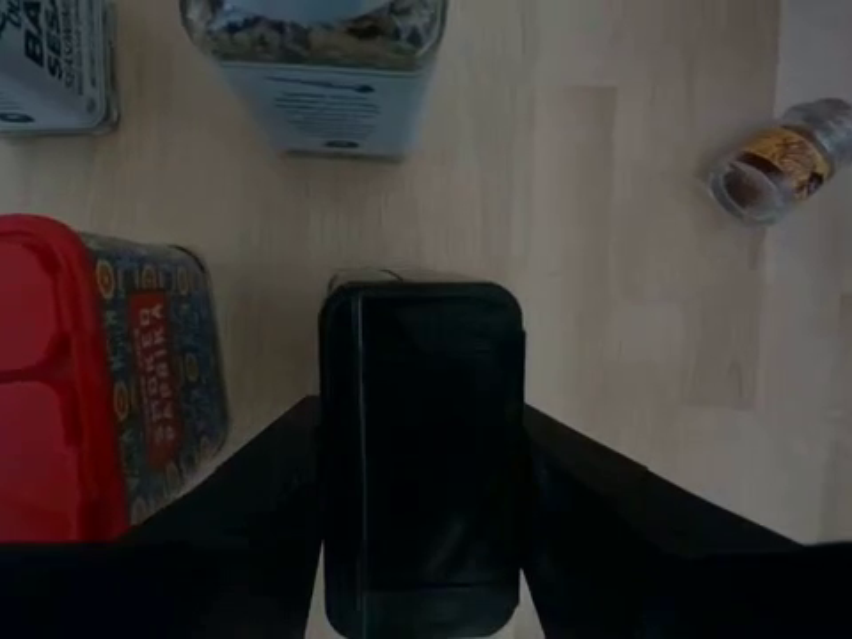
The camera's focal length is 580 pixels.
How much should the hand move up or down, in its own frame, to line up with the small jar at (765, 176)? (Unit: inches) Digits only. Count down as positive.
-1.1
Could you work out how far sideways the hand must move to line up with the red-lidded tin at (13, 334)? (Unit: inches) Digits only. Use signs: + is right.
-2.6
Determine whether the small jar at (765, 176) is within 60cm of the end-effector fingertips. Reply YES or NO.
YES.
